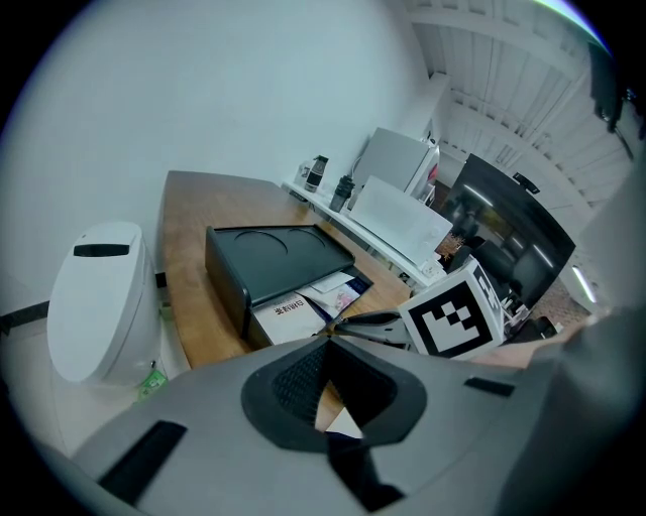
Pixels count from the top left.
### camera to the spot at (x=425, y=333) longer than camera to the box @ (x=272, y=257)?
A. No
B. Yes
A

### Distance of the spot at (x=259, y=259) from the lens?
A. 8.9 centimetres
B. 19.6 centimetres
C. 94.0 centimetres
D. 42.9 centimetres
B

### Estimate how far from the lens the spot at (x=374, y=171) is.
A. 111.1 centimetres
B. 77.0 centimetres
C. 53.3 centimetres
A

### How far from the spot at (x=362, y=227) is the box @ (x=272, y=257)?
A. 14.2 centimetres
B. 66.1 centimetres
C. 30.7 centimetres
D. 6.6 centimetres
B

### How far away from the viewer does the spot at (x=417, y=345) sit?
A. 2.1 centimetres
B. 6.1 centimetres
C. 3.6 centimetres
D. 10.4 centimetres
D

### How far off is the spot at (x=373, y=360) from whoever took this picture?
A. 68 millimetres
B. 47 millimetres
A

